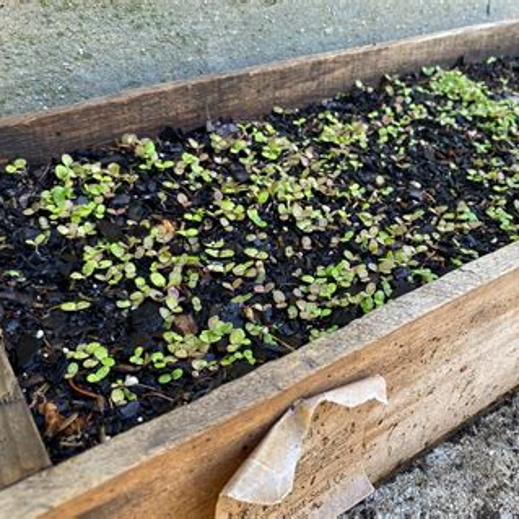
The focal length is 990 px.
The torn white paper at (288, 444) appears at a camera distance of 36.3 centimeters.
